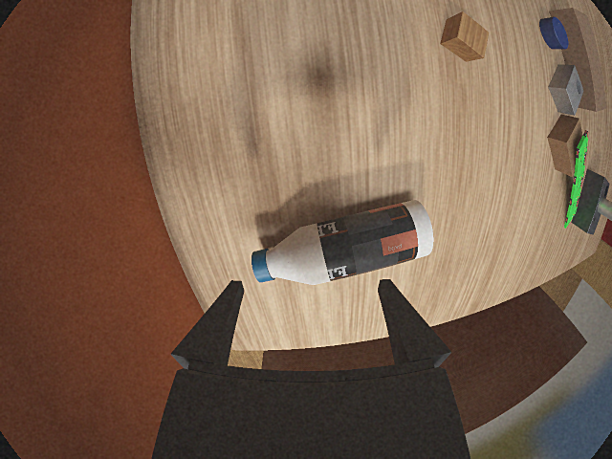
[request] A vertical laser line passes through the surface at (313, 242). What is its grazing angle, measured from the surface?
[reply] 35 deg
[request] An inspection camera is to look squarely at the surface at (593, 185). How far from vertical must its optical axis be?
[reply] 90 deg
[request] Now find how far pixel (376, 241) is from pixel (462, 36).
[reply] 8 in
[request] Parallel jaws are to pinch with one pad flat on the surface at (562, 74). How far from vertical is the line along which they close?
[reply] 90 deg
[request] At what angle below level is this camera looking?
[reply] 63 deg
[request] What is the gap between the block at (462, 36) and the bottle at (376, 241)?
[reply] 6 in
